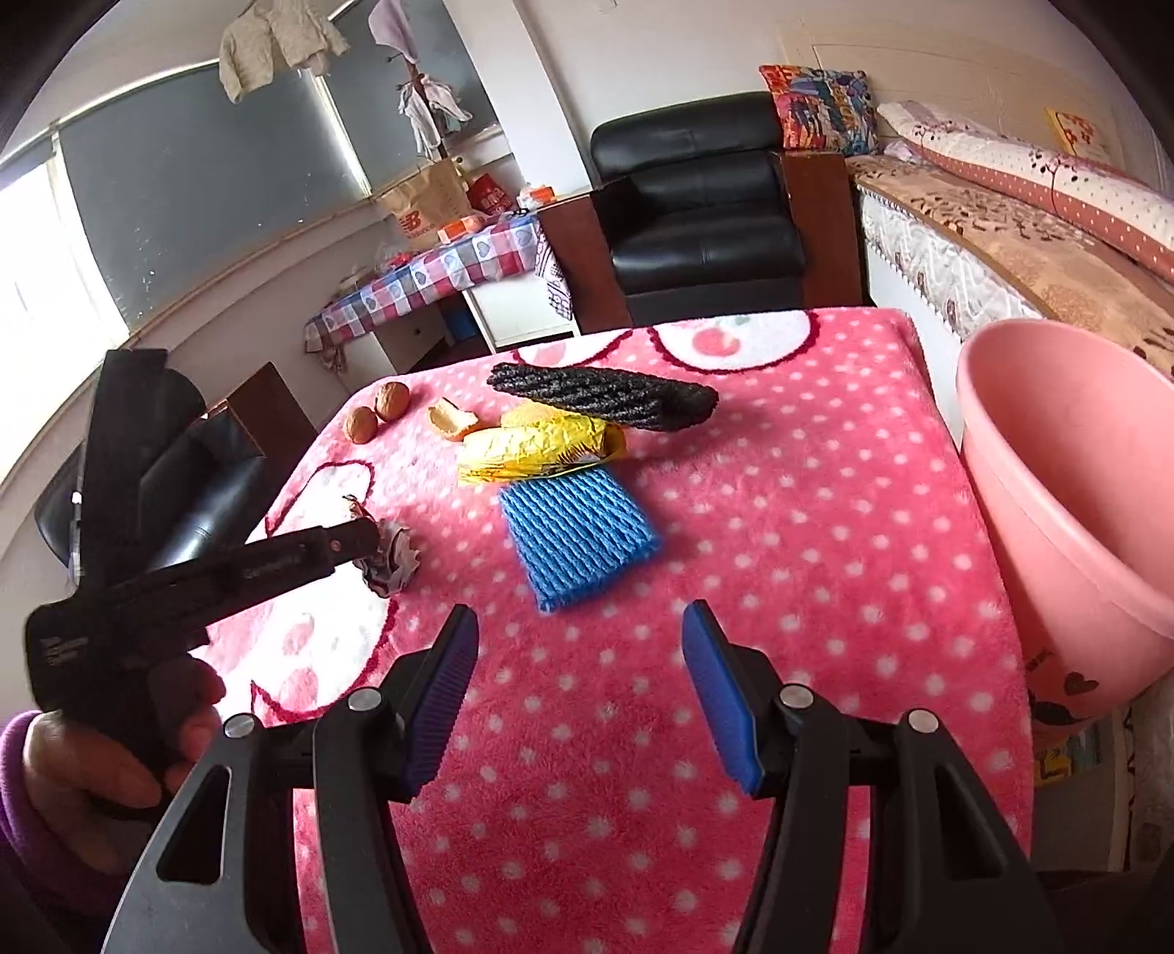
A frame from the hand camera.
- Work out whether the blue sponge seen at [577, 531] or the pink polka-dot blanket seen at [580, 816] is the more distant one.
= blue sponge
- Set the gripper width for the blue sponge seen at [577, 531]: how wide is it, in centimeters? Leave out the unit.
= 5.8
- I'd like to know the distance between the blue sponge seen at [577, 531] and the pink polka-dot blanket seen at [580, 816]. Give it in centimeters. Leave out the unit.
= 11.9
